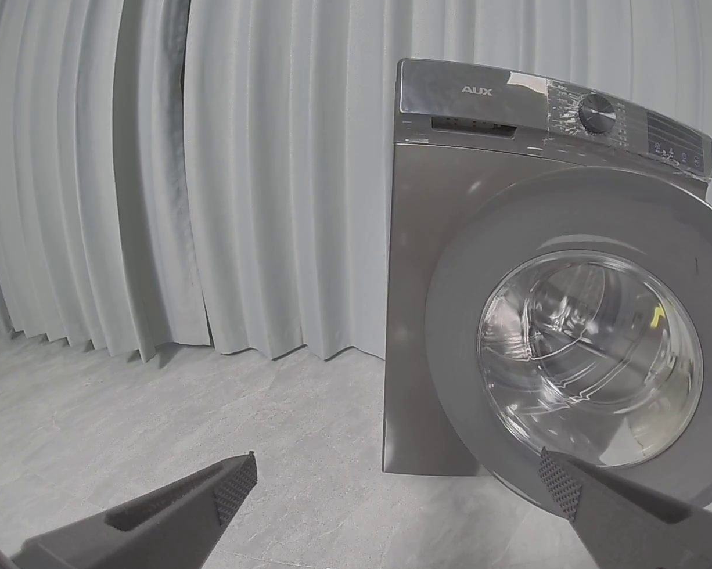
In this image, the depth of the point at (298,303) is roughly 1.137 m.
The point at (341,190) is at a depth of 0.976 m.
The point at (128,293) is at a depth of 0.919 m.
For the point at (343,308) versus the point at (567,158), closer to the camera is the point at (567,158).
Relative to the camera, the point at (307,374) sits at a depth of 1.057 m.
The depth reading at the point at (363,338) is 1.122 m.
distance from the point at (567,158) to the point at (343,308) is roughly 0.870 m
